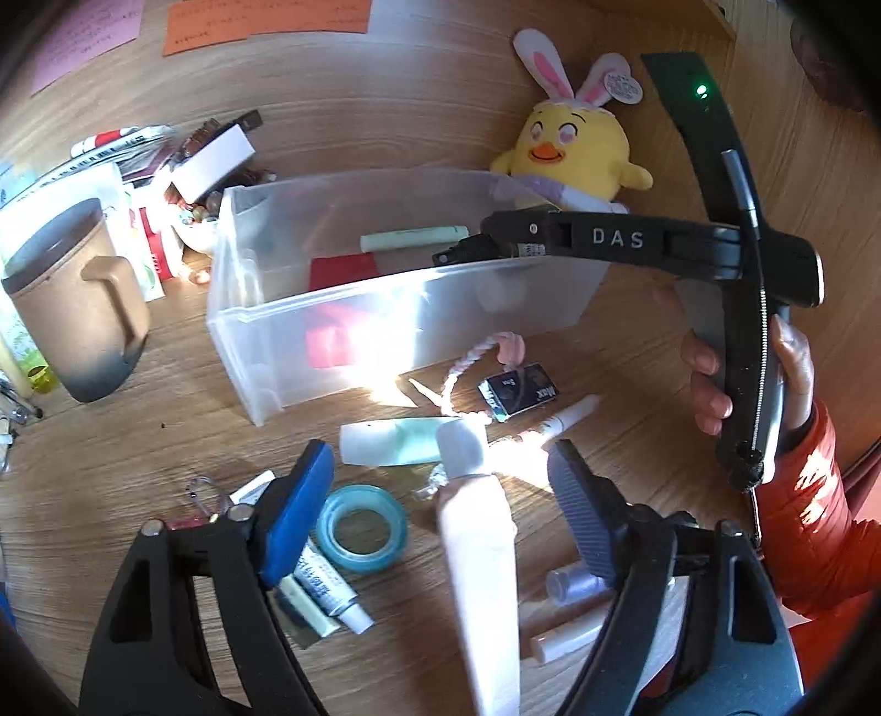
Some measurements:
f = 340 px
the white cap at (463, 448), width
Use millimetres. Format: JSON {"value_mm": 20}
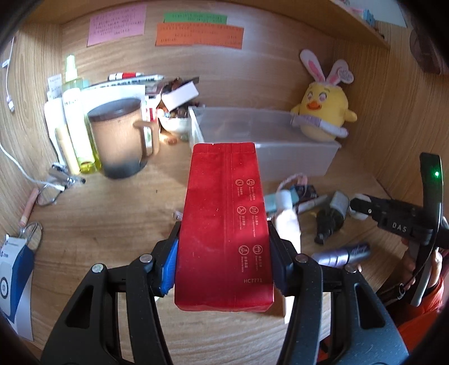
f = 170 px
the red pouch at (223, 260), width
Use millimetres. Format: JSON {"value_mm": 52}
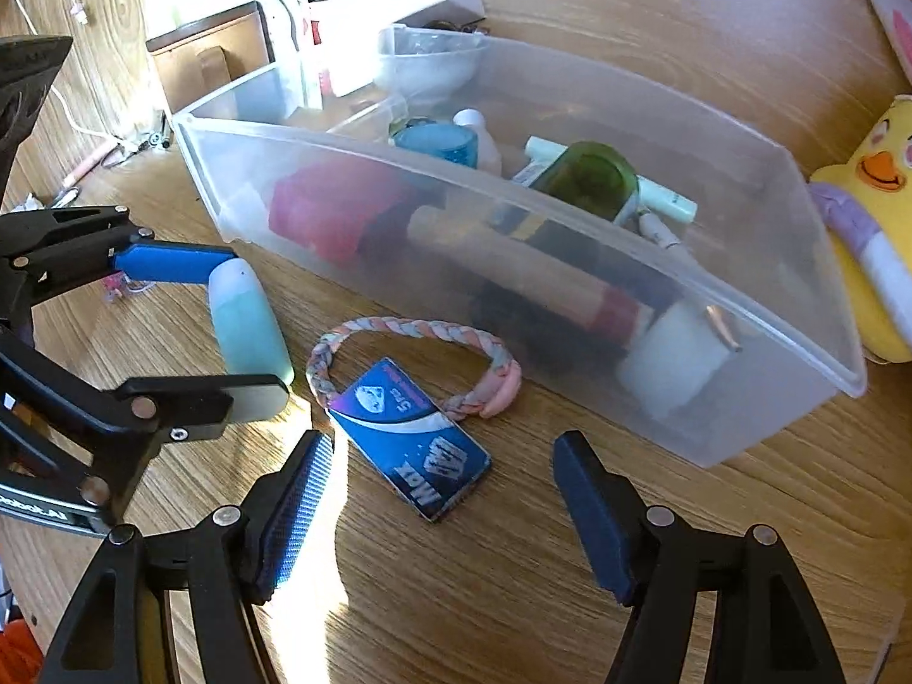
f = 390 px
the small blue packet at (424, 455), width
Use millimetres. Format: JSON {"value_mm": 26}
